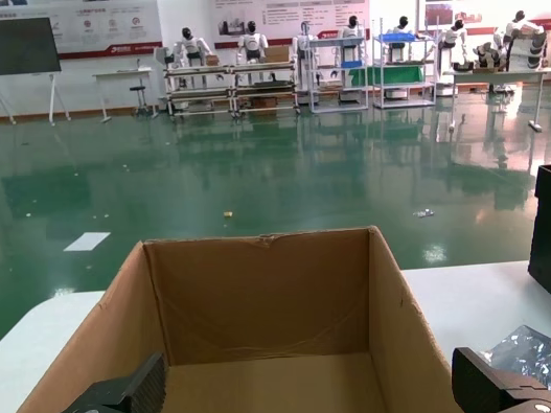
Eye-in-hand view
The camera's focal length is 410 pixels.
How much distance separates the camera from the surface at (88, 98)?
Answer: about 674.8 cm
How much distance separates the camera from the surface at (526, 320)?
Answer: about 48.9 cm
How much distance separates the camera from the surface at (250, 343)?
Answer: about 46.1 cm
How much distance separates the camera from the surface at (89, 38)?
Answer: about 646.7 cm
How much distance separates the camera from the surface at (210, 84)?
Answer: about 645.7 cm
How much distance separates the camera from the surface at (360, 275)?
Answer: about 42.4 cm
